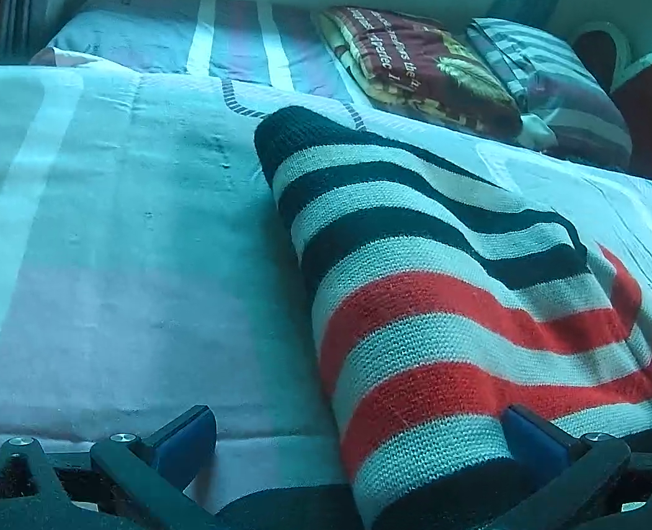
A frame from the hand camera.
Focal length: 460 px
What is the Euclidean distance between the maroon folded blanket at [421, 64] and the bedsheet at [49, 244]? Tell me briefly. About 44 inches, straight-line.
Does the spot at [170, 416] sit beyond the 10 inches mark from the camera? No.
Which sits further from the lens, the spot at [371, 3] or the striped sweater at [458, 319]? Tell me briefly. The spot at [371, 3].
